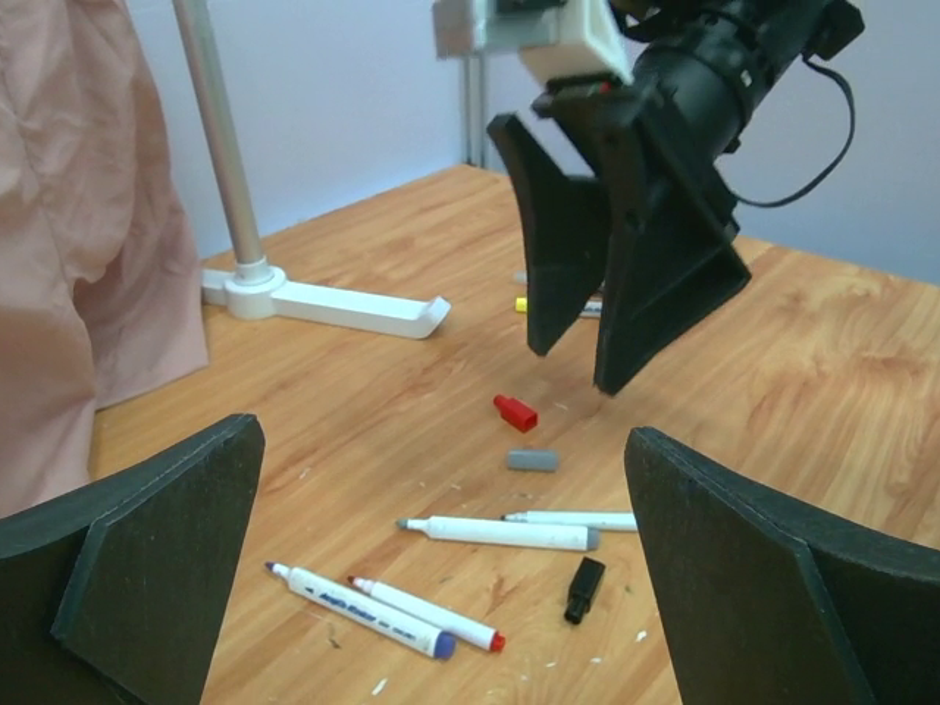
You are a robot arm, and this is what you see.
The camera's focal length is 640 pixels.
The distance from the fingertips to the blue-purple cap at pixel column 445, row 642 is 18.4cm.
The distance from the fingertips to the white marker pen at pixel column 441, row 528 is 21.7cm.
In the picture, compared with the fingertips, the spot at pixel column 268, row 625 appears lower.
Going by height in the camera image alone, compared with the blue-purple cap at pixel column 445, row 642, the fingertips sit higher.
